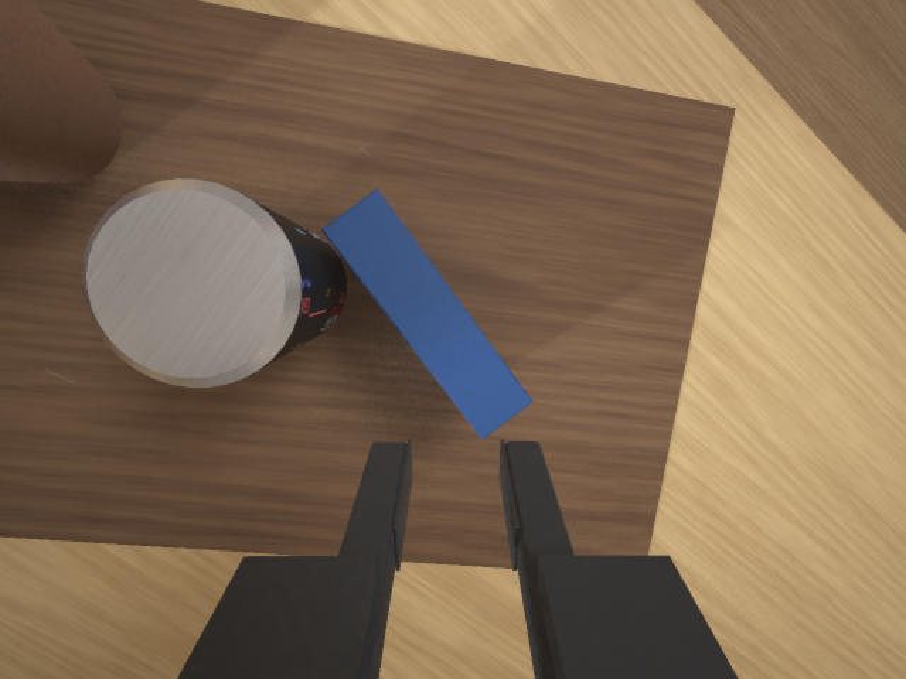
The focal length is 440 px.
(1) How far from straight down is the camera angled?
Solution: 9 deg
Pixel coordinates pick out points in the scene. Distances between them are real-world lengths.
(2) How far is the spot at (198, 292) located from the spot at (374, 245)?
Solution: 6.8 centimetres
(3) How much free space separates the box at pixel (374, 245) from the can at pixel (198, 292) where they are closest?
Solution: 0.7 centimetres
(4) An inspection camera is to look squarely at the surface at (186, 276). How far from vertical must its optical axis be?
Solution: 0 deg
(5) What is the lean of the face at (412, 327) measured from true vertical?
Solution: 90 deg
